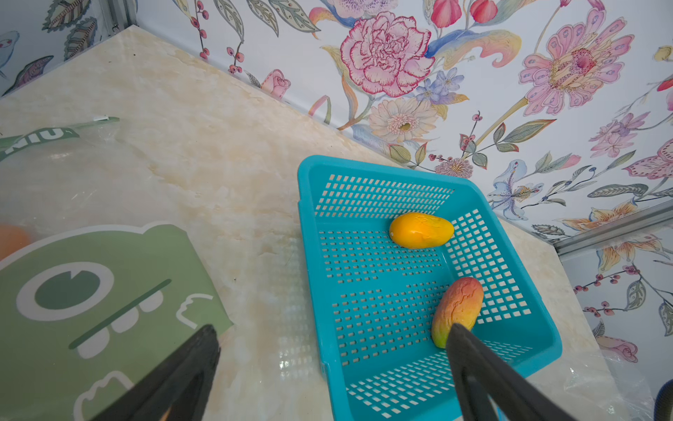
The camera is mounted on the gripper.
(1) Check whether the teal basket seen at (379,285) sits less than 8 in away from the jaw tips. Answer yes or no.
Solution: no
(2) I'm aiming for the yellow mango seen at (417,230): left or right from here?
Solution: right
(3) Would the yellow mango seen at (417,230) remain out ahead of the end effector after it moves 4 in forward? Answer yes or no.
Solution: yes
